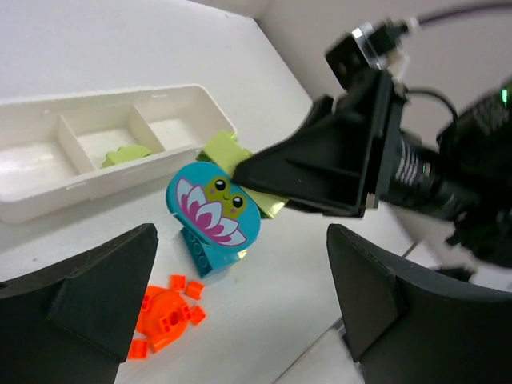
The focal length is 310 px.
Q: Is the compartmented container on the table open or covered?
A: Open, with no cover
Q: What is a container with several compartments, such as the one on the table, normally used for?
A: It is normally used for storing small items and keeping them separated.
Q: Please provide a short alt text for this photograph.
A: A black robotic gripper holds a colourful toy piece with a smiling face above a white table.
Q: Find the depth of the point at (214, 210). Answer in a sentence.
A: The camera sees the point at (214, 210) at a depth of 188mm.
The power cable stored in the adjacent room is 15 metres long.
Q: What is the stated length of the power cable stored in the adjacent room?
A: 15 metres
